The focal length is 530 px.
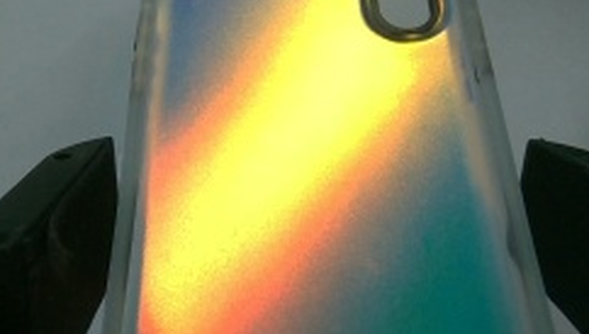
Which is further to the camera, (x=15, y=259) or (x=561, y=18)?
(x=561, y=18)

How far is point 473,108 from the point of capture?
97mm

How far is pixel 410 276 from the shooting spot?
0.272 ft

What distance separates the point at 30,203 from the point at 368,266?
0.051 meters

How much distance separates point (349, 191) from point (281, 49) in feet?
0.103

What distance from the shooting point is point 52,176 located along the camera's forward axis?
0.081m

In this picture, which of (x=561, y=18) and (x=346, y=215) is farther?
(x=561, y=18)

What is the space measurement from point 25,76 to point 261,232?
112 millimetres

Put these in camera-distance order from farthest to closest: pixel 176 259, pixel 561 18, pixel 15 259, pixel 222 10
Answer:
pixel 561 18, pixel 222 10, pixel 176 259, pixel 15 259

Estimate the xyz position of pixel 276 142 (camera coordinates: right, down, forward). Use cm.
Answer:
(-0.3, -0.4, 9.3)

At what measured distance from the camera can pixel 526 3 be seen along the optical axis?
0.192 metres

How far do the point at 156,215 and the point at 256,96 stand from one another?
28 millimetres

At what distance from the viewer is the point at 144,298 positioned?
0.080 m

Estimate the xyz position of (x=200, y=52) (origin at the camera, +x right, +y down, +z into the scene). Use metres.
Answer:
(-0.018, -0.022, 0.101)

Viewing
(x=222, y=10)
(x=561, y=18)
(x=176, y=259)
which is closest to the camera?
(x=176, y=259)

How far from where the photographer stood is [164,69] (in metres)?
0.099

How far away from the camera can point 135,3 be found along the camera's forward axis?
0.176 meters

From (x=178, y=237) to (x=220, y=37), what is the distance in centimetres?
4.1

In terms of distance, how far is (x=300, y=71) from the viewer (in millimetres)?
99

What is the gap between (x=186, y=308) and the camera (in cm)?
8.0

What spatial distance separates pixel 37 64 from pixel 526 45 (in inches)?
6.28

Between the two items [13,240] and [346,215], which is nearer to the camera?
[13,240]

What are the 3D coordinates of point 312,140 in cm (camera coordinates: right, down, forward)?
(0.3, -0.5, 9.3)
